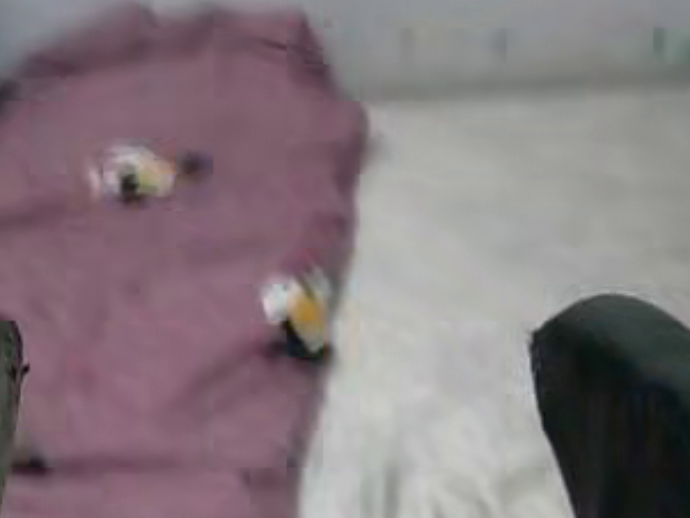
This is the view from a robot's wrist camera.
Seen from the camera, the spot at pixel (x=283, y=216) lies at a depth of 90 centimetres.
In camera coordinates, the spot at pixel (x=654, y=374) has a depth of 8 centimetres.
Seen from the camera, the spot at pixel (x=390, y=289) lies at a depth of 84 centimetres.
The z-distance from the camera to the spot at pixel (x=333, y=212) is 92 centimetres.
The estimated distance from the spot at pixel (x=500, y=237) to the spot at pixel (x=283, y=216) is 20 centimetres.
